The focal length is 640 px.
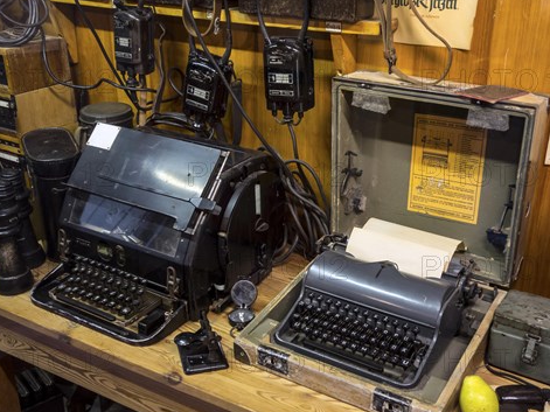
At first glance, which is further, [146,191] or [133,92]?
[133,92]

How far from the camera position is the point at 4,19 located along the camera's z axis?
1909 mm

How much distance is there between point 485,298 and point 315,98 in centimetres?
66

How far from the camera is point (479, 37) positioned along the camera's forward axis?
1373 millimetres

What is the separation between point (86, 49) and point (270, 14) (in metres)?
0.77

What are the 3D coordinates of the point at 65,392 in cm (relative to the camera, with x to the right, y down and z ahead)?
(-70, 62, 216)

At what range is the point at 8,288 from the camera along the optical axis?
1.53m

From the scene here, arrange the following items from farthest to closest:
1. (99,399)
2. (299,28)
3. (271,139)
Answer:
(99,399), (271,139), (299,28)

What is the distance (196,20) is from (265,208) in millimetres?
562

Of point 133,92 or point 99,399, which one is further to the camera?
point 99,399

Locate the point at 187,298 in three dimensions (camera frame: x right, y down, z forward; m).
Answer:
(-0.19, 0.20, 1.40)

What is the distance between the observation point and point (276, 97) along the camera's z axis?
1474 millimetres

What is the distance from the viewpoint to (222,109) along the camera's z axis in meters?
1.63

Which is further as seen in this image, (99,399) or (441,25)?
(99,399)

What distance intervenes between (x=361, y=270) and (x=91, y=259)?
2.12 feet

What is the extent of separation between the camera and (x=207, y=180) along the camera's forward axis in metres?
1.39

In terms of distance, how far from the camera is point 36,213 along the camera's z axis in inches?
67.8

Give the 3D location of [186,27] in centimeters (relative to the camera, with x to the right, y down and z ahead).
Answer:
(-22, -45, 162)

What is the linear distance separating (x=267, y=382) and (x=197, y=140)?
59 cm

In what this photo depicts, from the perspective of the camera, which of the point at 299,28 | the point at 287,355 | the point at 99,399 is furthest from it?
the point at 99,399

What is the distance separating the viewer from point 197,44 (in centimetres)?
179

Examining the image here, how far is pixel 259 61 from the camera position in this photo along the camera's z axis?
1.71 metres

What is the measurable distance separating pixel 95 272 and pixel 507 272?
0.95m
